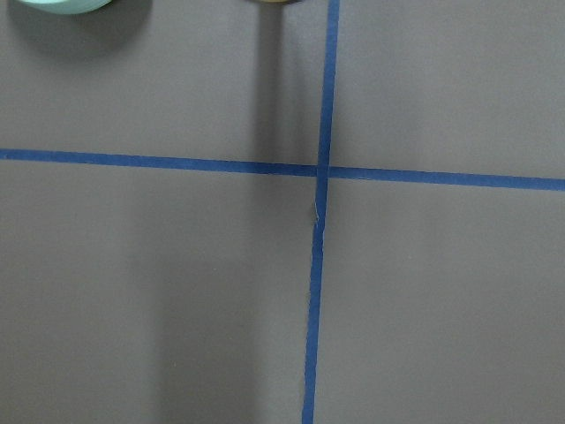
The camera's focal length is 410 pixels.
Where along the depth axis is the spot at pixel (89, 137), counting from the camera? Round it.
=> approximately 14 in
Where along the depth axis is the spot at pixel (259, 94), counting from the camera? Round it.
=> approximately 14 in
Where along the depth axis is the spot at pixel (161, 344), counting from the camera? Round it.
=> approximately 14 in
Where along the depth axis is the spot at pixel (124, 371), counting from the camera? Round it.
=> approximately 14 in
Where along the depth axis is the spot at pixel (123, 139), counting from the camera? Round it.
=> approximately 14 in
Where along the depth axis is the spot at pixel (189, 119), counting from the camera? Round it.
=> approximately 14 in
